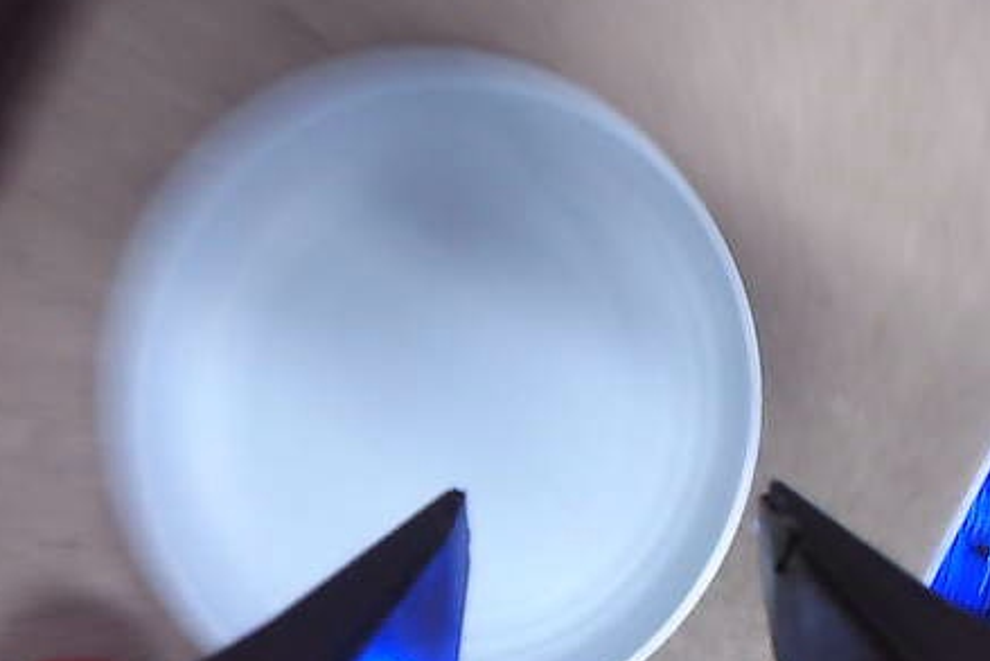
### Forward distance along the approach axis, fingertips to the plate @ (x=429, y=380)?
Still 7.3 inches.

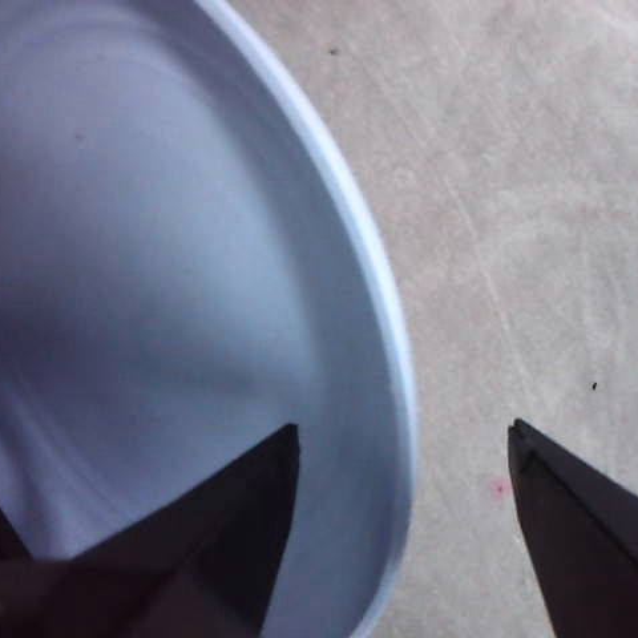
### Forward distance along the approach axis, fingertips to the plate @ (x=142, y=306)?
Still 2.1 inches.

